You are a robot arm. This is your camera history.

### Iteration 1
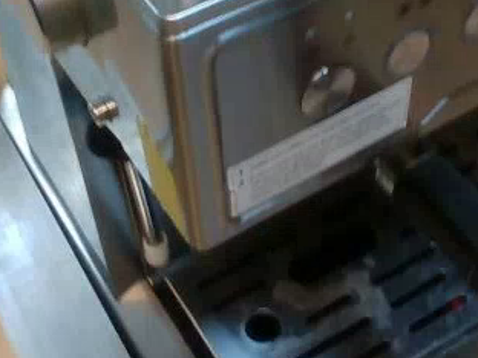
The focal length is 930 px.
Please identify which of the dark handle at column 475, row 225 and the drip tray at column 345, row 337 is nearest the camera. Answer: dark handle
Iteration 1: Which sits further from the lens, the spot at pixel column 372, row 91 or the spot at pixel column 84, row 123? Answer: spot at pixel column 84, row 123

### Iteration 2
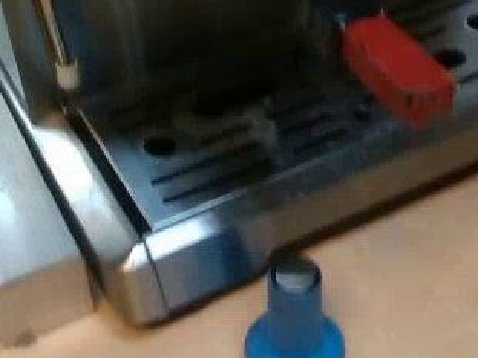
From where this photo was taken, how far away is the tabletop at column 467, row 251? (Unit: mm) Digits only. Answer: 529
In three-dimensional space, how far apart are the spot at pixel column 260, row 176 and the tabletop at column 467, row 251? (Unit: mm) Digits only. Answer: 129
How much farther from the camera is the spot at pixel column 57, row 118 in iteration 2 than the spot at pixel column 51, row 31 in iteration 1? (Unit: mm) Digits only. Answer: 240
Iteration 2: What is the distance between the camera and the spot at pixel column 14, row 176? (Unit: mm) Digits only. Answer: 513

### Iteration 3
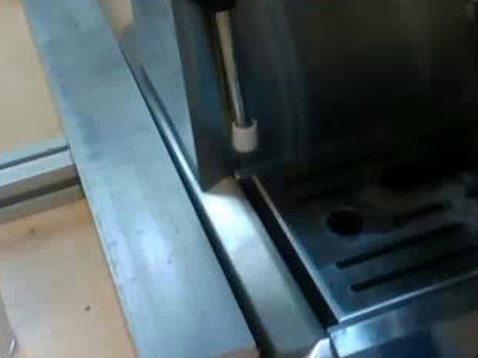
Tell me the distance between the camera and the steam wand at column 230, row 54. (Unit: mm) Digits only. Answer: 438
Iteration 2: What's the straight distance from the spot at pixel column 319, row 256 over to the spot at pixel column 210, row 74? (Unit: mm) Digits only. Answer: 128
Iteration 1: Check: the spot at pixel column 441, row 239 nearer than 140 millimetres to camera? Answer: No
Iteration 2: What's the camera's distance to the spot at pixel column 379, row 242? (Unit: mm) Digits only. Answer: 537
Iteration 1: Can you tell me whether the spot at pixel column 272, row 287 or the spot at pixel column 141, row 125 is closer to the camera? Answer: spot at pixel column 141, row 125
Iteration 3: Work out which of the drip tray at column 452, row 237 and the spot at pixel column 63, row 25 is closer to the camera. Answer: drip tray at column 452, row 237
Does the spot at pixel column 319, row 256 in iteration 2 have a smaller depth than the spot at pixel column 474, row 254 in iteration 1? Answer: No
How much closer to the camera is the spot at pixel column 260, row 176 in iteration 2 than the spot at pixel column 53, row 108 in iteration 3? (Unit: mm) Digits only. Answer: 155
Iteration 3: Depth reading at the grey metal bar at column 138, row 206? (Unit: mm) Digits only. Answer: 490
